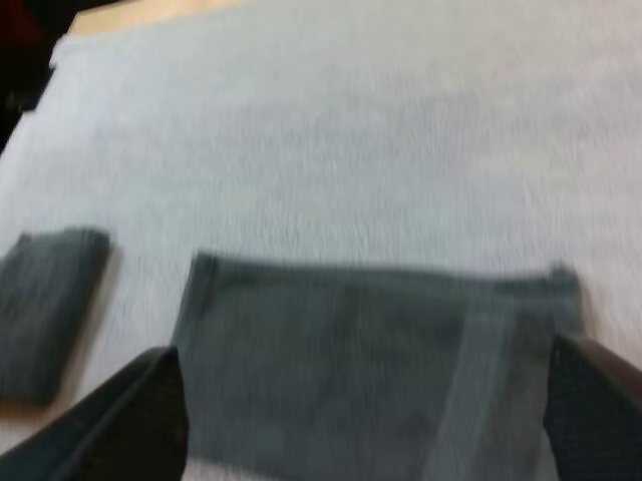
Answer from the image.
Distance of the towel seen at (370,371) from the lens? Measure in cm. 37.0
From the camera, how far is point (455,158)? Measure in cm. 41.1
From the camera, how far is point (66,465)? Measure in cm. 6.9
